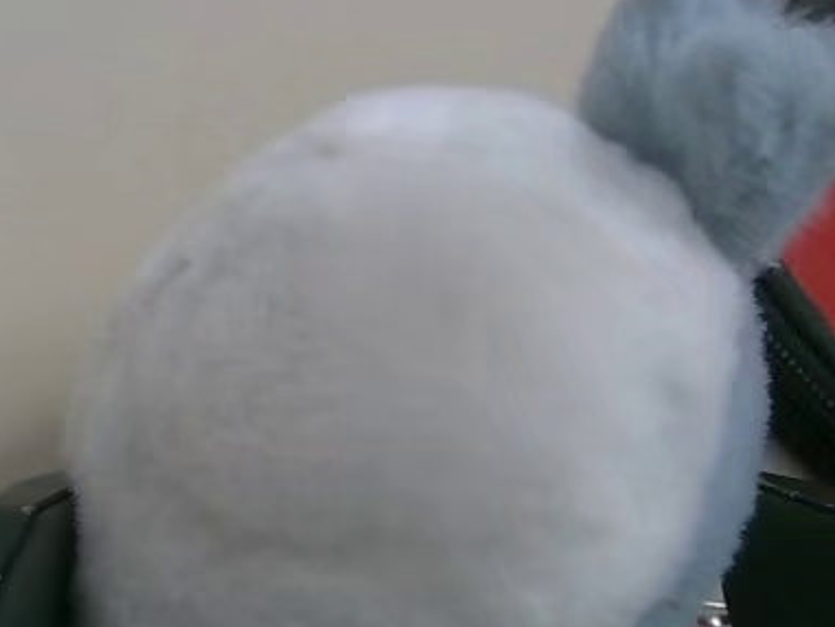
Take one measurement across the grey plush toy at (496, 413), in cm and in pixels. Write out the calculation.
Real span ≈ 6.2 cm
Edge pixels: (125, 298), (755, 494)
Apparent span = sqrt((755 - 125)^2 + (494 - 298)^2) = 660 px
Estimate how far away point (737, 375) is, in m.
0.076
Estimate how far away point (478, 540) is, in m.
0.068
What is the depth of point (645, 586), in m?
0.070
